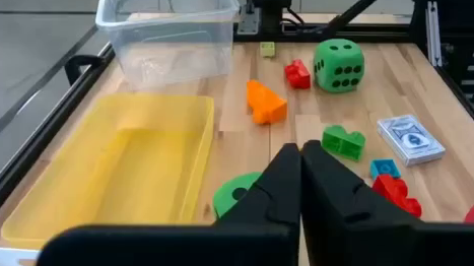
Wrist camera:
Along where the gripper points, the separation between its tips and the small blue block is 30.9 centimeters.
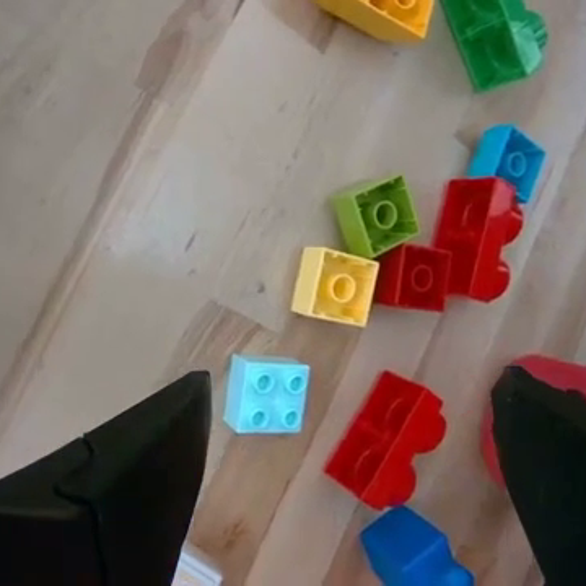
Along where the gripper points, the separation between its tips and the yellow studded block at (336, 274) is 13.7 centimeters.
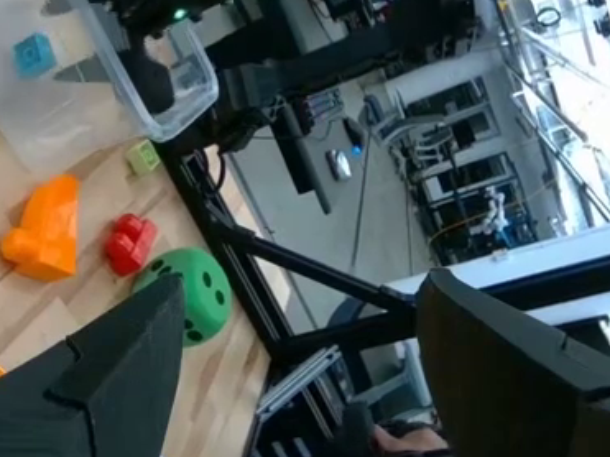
Along where the gripper points, the separation between its tips and the green die at (204, 318) is 36.7 centimeters.
